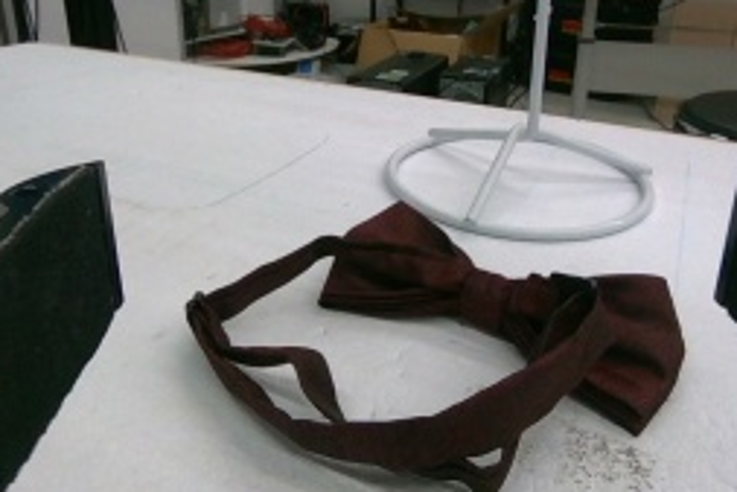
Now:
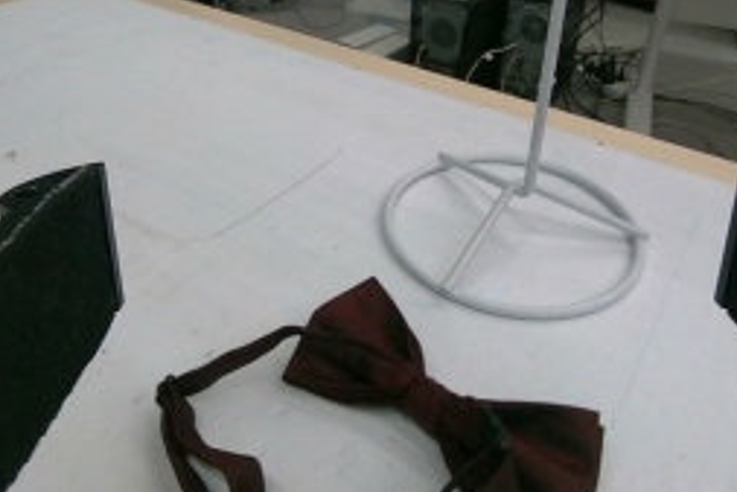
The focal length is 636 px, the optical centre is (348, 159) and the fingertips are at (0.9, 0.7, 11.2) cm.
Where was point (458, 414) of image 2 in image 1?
[525, 292]
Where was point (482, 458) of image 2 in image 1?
[567, 306]
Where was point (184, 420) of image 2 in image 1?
[223, 336]
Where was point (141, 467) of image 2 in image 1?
[174, 392]
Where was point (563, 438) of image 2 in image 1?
[636, 307]
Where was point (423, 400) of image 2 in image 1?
[483, 287]
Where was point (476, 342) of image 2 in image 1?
[513, 260]
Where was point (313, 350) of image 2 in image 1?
[351, 266]
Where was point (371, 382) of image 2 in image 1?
[421, 284]
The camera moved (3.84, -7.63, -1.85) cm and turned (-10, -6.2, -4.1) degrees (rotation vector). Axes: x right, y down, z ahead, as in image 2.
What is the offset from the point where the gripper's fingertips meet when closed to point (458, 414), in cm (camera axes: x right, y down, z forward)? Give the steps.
In image 1: (525, 292)
Lens distortion: small
Without the rotation = (525, 292) rotated by (10, 6.2, 4.1) degrees = (591, 197)
Disparity in y = 197 - 414 = -217 px
Pixels from centre = 197 - 159 = 38 px
Depth = (focal length * move down - pixels from centre * move ahead) / disparity = (636 * (-7.63) - 38 * (-1.85)) / (-217) = (-4852.68 - (-70.3)) / (-217) = -4782.38 / (-217) = 22.0 cm
Right of the camera = (x - centre x) * depth / focal length = (458 - 348) * 22.0 / 636 = 3.8 cm
Down from the camera = (y - centre y) * depth / focal length = (414 - 159) * 22.0 / 636 = 8.8 cm
Offset = (right, down, depth) - fingertips = (3.8, 8.8, 22.0) - (0.9, 0.7, 11.2) = (2.9, 8.1, 10.8) cm
Would closing now pinch that exact spot? no
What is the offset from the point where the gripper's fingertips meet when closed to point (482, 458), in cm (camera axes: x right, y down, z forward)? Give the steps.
In image 1: (567, 306)
Lens distortion: small
Without the rotation = (567, 306) rotated by (10, 6.2, 4.1) degrees = (633, 214)
Disparity in y = 214 - 458 = -244 px
Pixels from centre = 214 - 159 = 55 px
Depth = (focal length * move down - pixels from centre * move ahead) / disparity = (636 * (-7.63) - 55 * (-1.85)) / (-244) = (-4852.68 - (-101.75)) / (-244) = -4750.93 / (-244) = 19.5 cm
Right of the camera = (x - centre x) * depth / focal length = (482 - 348) * 19.5 / 636 = 4.1 cm
Down from the camera = (y - centre y) * depth / focal length = (458 - 159) * 19.5 / 636 = 9.2 cm
Offset = (right, down, depth) - fingertips = (4.1, 9.2, 19.5) - (0.9, 0.7, 11.2) = (3.2, 8.5, 8.3) cm
Would closing now pinch that exact spot? no
